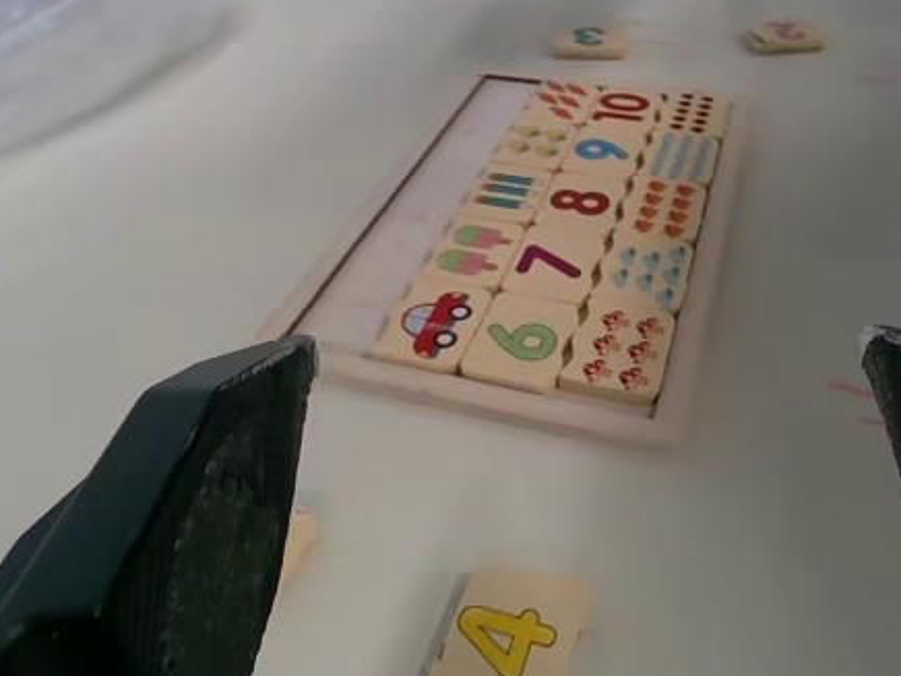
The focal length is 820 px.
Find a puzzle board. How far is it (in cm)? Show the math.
Pixel: (540, 224)
Endpoints: (364, 210), (717, 277)
Size in pixels = √((717 − 364)² + (277 − 210)²) = 359 px
Real size ≈ 12.9 cm
Depth = focal length × real size ÷ size in pixels = 820 × 12.9 ÷ 359 = 29.5 cm
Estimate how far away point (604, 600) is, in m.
0.184
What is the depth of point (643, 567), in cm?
19.0
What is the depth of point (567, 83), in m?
0.370
